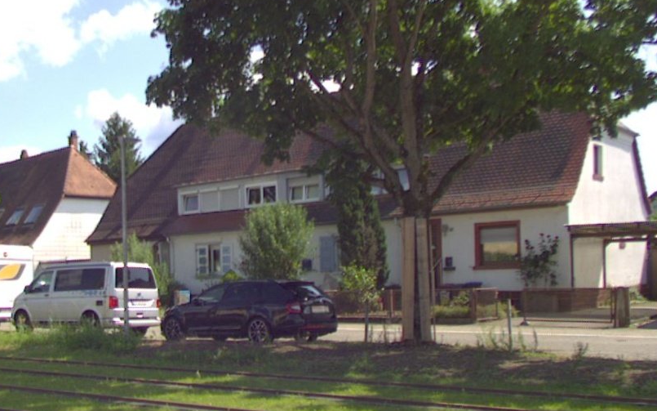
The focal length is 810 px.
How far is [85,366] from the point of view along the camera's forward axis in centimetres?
1530

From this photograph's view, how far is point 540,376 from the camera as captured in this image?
12.3 metres

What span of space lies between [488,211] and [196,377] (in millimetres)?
17582

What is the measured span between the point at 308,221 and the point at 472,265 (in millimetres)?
6832

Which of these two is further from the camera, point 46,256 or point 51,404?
point 46,256

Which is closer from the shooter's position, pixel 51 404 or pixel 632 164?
pixel 51 404

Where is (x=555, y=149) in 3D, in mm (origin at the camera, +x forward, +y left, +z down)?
(29808, -7370, -1755)

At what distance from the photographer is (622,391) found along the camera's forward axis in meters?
11.3

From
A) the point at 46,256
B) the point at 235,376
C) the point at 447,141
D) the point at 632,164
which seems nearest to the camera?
the point at 235,376

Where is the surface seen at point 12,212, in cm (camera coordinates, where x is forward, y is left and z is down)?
(4795, 1939, 30)

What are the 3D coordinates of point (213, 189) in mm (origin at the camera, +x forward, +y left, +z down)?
(36790, 5209, -758)

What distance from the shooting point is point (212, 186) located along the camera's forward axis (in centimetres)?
3659

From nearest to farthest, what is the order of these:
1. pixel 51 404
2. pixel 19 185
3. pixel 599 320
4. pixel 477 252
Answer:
pixel 51 404
pixel 599 320
pixel 477 252
pixel 19 185

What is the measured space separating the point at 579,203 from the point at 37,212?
30.2 meters

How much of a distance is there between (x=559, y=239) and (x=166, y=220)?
59.7ft

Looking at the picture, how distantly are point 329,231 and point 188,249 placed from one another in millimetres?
7429

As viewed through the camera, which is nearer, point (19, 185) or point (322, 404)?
point (322, 404)

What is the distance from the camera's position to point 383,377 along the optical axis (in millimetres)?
12917

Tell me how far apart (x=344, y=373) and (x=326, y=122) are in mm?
6105

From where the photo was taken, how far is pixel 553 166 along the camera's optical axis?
29302 millimetres

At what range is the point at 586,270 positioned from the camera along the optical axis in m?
29.0

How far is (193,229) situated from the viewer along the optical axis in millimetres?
36634

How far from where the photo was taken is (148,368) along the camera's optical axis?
1489 centimetres
